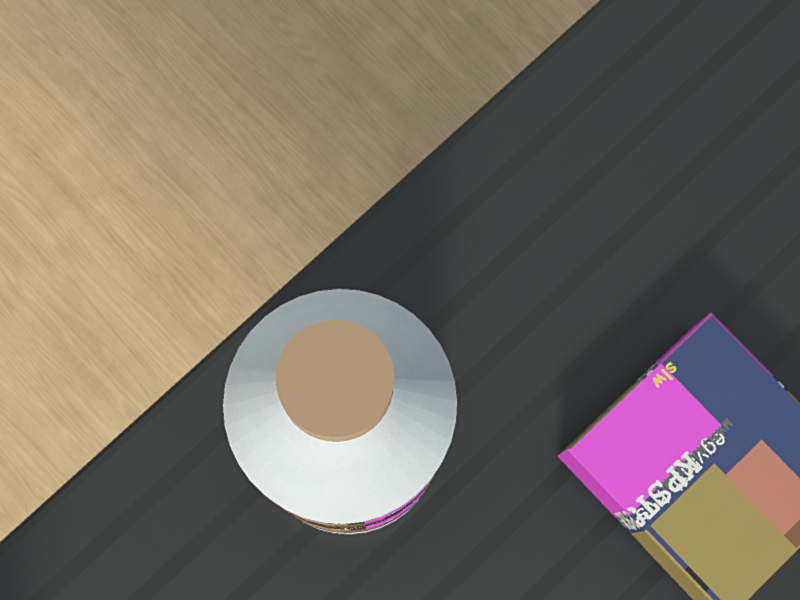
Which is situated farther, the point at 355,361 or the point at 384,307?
the point at 384,307

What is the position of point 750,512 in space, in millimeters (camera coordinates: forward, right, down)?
(477, 124, 75)

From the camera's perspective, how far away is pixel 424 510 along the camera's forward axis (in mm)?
502

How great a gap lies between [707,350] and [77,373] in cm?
106.0

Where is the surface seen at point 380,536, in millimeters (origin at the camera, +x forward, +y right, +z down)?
(500, -7, 88)

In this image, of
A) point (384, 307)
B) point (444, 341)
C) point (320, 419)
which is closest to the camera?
point (320, 419)

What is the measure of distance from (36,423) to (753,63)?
1.060 m

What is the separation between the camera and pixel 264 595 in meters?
0.495

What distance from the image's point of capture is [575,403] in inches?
20.14

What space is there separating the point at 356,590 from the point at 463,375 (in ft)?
0.295

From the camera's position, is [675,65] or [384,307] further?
[675,65]

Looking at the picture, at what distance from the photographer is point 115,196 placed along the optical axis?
148.2 centimetres

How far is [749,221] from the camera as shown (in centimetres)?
52.7

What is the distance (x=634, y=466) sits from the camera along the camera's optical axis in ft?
1.572

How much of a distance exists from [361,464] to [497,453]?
150 mm

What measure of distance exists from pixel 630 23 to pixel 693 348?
0.141 metres

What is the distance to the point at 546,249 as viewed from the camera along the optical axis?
523 mm

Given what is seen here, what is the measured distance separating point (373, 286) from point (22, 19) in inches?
44.48

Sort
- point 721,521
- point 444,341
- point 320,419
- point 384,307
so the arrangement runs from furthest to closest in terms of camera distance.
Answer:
point 444,341 > point 721,521 > point 384,307 > point 320,419

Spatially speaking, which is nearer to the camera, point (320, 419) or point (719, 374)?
point (320, 419)

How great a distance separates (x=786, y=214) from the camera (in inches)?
20.78

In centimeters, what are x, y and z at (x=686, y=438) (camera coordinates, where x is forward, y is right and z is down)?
(48.1, 10.3, 5.0)

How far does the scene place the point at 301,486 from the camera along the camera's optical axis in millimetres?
374
